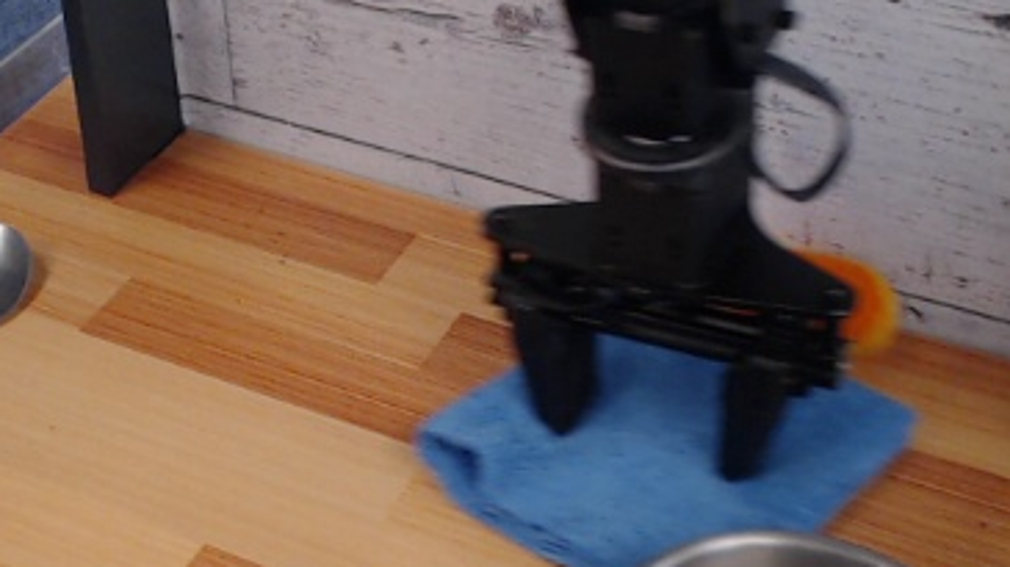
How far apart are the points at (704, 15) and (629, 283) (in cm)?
7.9
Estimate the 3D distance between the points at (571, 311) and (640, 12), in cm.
10.5
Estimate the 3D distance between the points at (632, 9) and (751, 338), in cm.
10.1
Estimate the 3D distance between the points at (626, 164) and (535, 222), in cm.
6.2
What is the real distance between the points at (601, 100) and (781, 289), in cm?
6.9
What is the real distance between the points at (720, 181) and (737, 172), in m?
0.013
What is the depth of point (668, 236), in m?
0.424
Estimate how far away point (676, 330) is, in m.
0.454
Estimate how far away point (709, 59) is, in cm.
39.3
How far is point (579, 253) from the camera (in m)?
0.450
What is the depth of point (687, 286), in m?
0.432
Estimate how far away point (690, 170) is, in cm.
40.2
